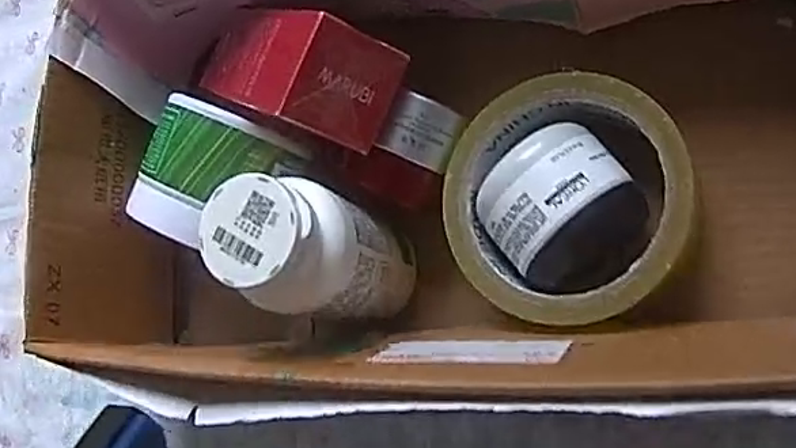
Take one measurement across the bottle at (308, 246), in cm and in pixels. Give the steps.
Actual size ≈ 4.6 cm
Edge pixels: (299, 313), (317, 182)
Apparent size = sqrt((317 - 299)^2 + (313 - 182)^2) = 132 px
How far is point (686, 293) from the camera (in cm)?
32.0
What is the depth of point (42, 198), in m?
0.308
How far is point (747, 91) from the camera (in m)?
0.329
